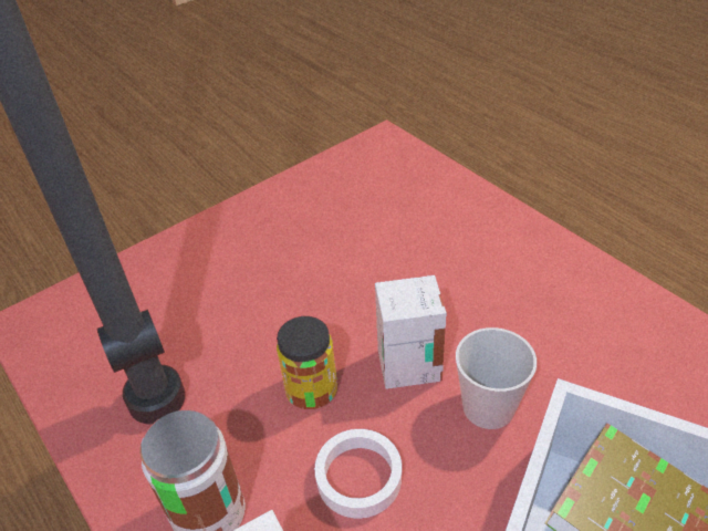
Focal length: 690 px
Operator: Estimate the distance between the camera and pixel x=279, y=336.
Robot: Somewhere near 80.0 centimeters.
Operator: How far away from the viewer does the cup located at x=493, y=368 sit?
Robot: The cup located at x=493, y=368 sits about 84.4 centimeters away.
Operator: Please give distance of pixel x=279, y=336 from the jar located at x=306, y=362.
Robot: Estimated: 4.4 centimeters.
